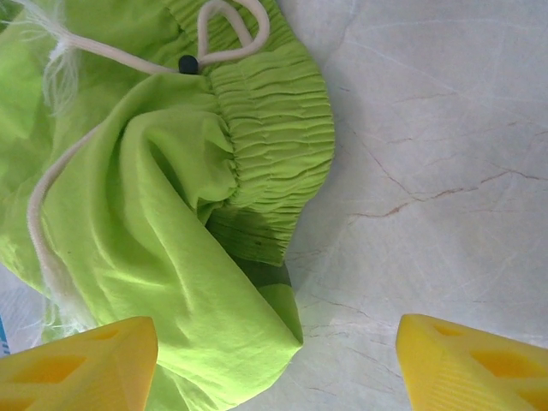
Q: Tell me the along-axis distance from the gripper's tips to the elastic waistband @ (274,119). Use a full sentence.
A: The axial distance from the jaws to the elastic waistband @ (274,119) is 6.9 centimetres.
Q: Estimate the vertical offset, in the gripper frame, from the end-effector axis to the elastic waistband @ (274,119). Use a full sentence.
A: In the gripper's frame, the elastic waistband @ (274,119) sits relative to its pointing line, up or down, at 4.4 centimetres up.
